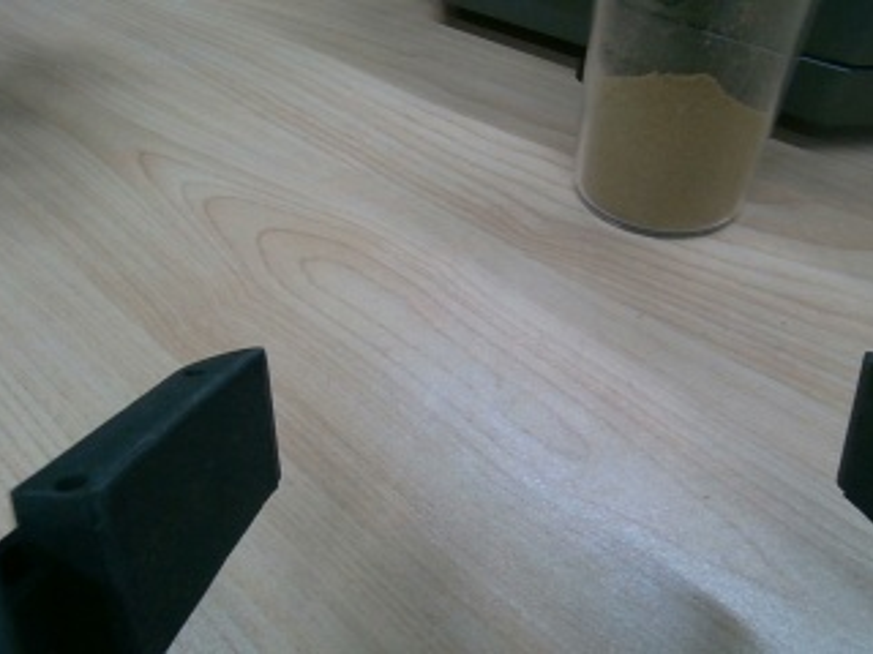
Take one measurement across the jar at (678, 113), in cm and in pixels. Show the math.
True size ≈ 4.6 cm
Opposite edges: (583, 106), (771, 121)
Size in pixels = √((771 − 583)² + (121 − 106)²) = 189 px
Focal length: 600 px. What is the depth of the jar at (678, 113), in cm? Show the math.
Depth = focal length × true size ÷ size in pixels = 600 × 4.6 ÷ 189 = 14.6 cm
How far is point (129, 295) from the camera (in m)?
0.146
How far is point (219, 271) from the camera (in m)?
0.152
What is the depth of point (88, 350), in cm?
13.4
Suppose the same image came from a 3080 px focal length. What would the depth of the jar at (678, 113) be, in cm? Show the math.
Depth = focal length × true size ÷ size in pixels = 3080 × 4.6 ÷ 189 = 75.0 cm
